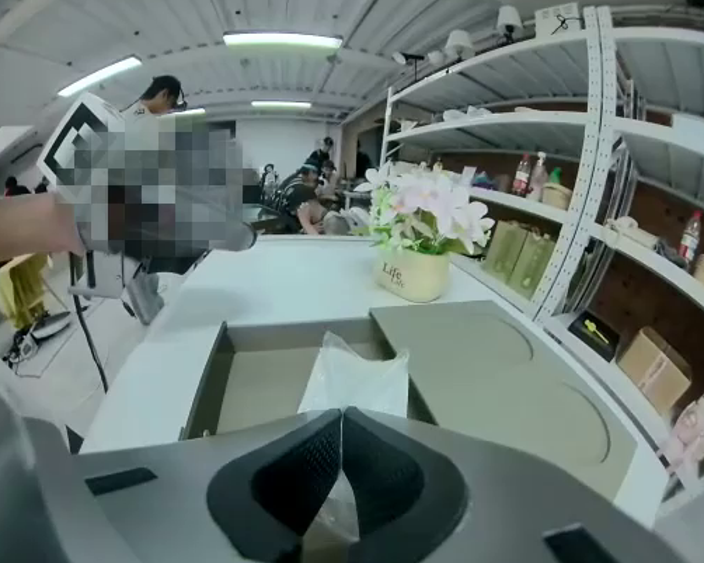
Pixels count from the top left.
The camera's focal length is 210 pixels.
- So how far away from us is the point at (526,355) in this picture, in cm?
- ~16.4 centimetres.
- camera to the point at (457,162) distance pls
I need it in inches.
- ~75.0 inches.
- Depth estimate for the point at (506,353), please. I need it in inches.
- ~6.5 inches.
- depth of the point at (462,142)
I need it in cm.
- ~154.0 centimetres.
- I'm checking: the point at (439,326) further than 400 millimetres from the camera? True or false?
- False.
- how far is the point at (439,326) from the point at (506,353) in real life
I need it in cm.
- ~6.9 centimetres.
